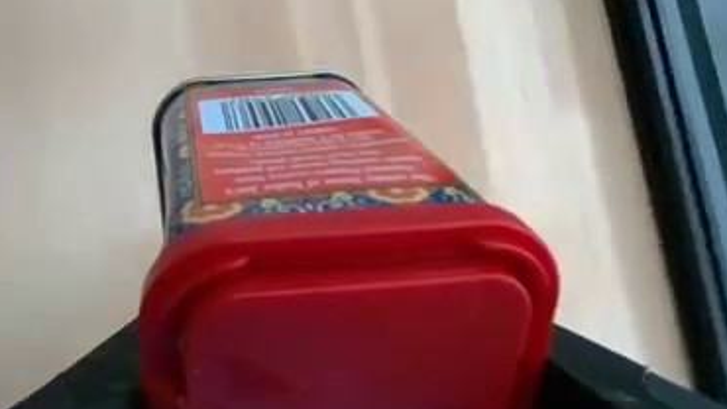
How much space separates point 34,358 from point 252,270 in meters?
0.201

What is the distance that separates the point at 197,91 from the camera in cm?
13.0

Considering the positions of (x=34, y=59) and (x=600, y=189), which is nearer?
(x=34, y=59)

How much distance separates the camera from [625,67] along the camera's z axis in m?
0.384

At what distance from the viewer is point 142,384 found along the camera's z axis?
71mm

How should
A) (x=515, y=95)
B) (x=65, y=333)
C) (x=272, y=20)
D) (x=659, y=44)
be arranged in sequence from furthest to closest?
(x=659, y=44)
(x=515, y=95)
(x=272, y=20)
(x=65, y=333)

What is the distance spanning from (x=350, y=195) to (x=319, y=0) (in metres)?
0.251

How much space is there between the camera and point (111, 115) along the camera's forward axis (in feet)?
0.841

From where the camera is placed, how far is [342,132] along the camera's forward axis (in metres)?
0.103

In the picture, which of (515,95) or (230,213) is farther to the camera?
(515,95)

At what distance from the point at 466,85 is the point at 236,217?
0.917 ft

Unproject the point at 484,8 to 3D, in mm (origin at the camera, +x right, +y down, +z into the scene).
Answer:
(61, -102, 352)

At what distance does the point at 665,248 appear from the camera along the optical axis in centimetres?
37.1

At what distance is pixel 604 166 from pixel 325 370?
0.324 m

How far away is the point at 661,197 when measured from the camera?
1.221ft

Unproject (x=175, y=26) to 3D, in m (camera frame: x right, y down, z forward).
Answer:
(-0.083, -0.079, 0.276)

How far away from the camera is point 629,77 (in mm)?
383

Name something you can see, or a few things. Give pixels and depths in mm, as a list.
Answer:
- small red tin packet (313,162): 91 mm
- barcode (276,115): 113 mm
